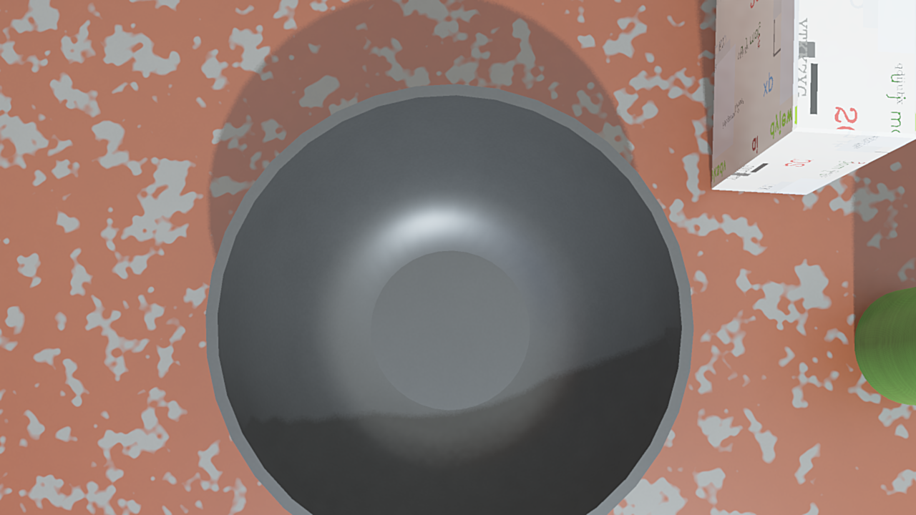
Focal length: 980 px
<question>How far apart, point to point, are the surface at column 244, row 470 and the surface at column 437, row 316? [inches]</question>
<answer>about 2.9 inches</answer>
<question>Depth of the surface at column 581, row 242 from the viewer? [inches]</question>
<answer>about 11.1 inches</answer>
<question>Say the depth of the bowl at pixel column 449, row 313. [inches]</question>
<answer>about 11.6 inches</answer>
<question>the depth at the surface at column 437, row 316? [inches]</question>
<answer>about 11.6 inches</answer>
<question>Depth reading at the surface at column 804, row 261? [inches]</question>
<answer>about 11.8 inches</answer>
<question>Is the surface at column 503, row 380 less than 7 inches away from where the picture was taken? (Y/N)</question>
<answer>N</answer>
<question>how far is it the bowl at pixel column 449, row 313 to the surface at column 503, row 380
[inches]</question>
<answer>about 1.0 inches</answer>
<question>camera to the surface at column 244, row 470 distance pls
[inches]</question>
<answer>about 11.5 inches</answer>
